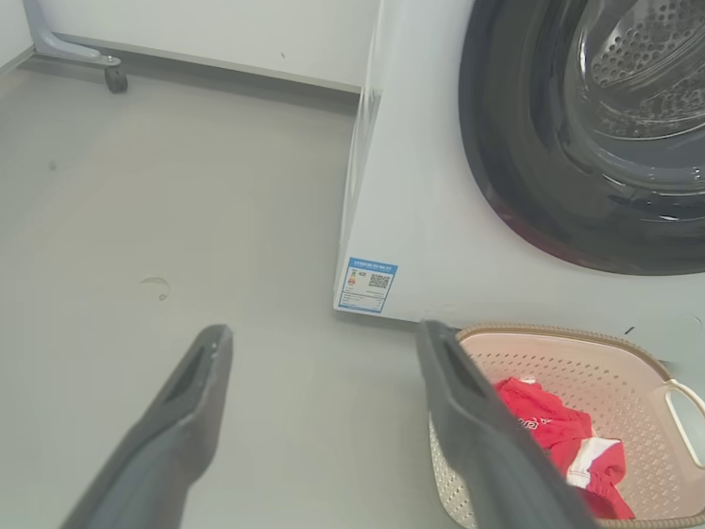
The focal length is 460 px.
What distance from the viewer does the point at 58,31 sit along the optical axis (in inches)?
44.41

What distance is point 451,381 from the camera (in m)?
0.080

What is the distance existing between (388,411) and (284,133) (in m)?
0.725

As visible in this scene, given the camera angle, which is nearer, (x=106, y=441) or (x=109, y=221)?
(x=106, y=441)

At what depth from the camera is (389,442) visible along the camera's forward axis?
1.978ft

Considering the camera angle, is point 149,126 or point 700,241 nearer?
point 700,241

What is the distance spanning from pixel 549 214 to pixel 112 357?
1.915 ft

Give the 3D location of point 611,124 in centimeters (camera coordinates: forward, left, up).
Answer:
(50.1, -27.0, 14.6)

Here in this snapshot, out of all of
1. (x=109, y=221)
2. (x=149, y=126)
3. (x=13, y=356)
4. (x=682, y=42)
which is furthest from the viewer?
(x=149, y=126)

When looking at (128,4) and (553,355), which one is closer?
(553,355)

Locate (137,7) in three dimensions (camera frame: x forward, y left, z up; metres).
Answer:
(1.080, 0.493, 0.591)

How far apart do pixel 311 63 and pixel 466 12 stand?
2.583 feet

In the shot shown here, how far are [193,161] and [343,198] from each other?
32.6 cm

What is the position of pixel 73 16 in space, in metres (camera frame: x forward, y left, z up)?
(1.101, 0.661, 0.589)

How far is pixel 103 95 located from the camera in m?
1.107

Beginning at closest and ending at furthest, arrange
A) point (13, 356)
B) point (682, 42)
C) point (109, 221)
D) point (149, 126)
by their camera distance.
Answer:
point (682, 42) → point (13, 356) → point (109, 221) → point (149, 126)

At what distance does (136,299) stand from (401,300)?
40.5 cm

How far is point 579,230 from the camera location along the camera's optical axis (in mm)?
517

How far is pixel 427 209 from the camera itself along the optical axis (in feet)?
1.851

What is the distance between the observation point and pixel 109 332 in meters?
0.648

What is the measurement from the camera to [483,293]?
0.659 metres

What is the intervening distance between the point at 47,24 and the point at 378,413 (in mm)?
1207

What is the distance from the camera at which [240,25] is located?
1.088 meters
